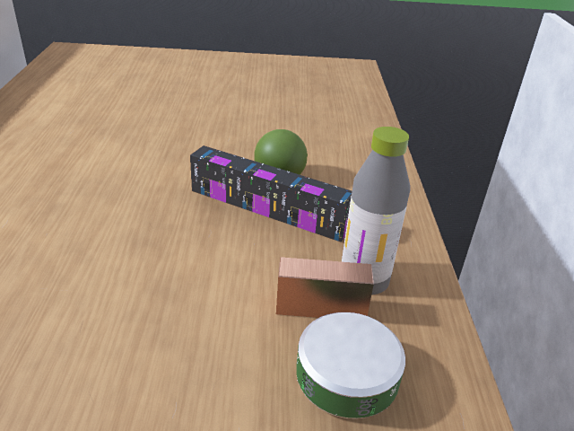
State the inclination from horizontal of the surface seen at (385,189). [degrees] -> 69
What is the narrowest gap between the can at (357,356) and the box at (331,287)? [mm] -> 20
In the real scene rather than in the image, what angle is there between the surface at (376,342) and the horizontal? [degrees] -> 0
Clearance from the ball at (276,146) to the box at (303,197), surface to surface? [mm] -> 21
